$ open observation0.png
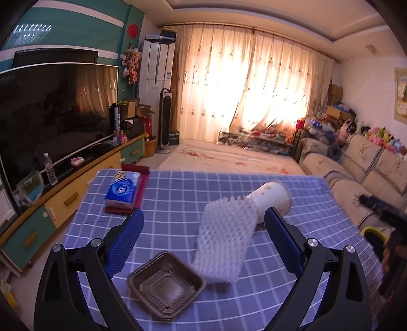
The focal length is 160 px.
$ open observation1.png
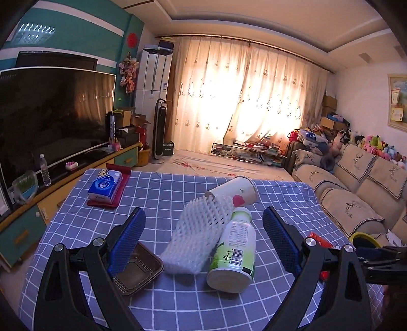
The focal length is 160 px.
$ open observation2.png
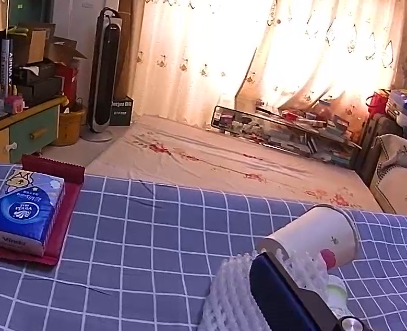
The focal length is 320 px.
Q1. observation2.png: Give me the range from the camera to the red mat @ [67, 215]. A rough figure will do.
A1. 27 cm

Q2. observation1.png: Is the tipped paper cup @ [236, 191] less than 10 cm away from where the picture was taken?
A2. no

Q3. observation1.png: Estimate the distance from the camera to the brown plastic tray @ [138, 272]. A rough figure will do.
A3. 15 cm

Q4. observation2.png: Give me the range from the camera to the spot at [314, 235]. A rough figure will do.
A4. 27 cm

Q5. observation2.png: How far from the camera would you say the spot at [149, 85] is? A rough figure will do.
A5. 272 cm

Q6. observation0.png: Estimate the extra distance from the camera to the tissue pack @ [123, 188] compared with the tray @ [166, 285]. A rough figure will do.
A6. 11 cm

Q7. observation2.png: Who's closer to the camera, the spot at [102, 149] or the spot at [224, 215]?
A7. the spot at [224, 215]

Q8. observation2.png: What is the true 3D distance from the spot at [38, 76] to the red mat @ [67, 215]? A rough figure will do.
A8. 174 cm

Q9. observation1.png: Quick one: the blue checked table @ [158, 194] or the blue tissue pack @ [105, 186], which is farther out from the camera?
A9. the blue checked table

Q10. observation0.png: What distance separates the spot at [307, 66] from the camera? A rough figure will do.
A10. 189 cm

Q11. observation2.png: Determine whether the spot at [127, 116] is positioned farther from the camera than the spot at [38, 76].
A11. yes

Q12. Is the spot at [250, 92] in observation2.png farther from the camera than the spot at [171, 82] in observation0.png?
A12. yes

